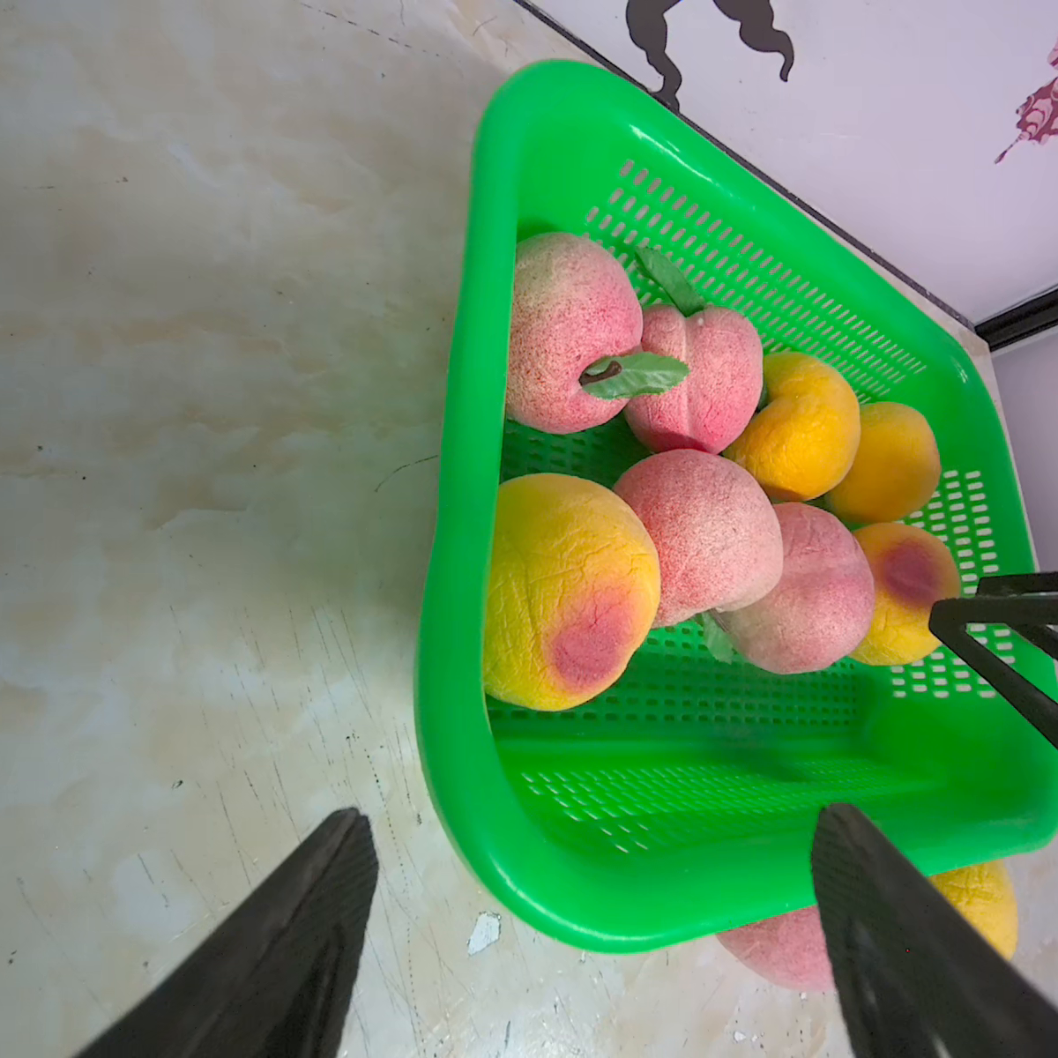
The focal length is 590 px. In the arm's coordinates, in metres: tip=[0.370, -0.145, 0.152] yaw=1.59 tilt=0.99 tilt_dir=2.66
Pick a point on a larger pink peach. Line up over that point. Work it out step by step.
Larger pink peach: at (577, 317)
Going straight down, the gripper lands at: (473, 819)
Offset right in the picture ≈ 0.040 m
Offset up in the picture ≈ 0.149 m
Picture right, in the arm's axes = (cos(yaw), sin(yaw)) = (cos(1.59), sin(1.59)) = (-0.019, 1.000)
Picture up, in the arm's axes = (-sin(yaw), cos(yaw)) = (-1.000, -0.019)
Move = offset right · picture right + offset up · picture up = 0.040 · (-0.019, 1.000) + 0.149 · (-1.000, -0.019) = (-0.150, 0.037) m
Target = tip + move = (0.370, -0.145) + (-0.150, 0.037) = (0.220, -0.108) m
Distance to move = √((-0.150)² + 0.037²) = 0.154 m
Lined up before moving (within 0.02 m)? 0.154 ≥ 0.02, so no
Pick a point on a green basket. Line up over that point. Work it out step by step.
Green basket: at (629, 813)
Going straight down, the gripper lands at: (473, 819)
Offset right in the picture ≈ 0.074 m
Offset up in the picture ≈ -0.005 m
Picture right, in the arm's axes = (cos(yaw), sin(yaw)) = (cos(1.59), sin(1.59)) = (-0.019, 1.000)
Picture up, in the arm's axes = (-sin(yaw), cos(yaw)) = (-1.000, -0.019)
Move = offset right · picture right + offset up · picture up = 0.074 · (-0.019, 1.000) + (-0.005) · (-1.000, -0.019) = (0.004, 0.074) m
Target = tip + move = (0.370, -0.145) + (0.004, 0.074) = (0.374, -0.071) m
Distance to move = √(0.004² + 0.074²) = 0.074 m
Lined up before moving (within 0.02 m)? 0.074 ≥ 0.02, so no
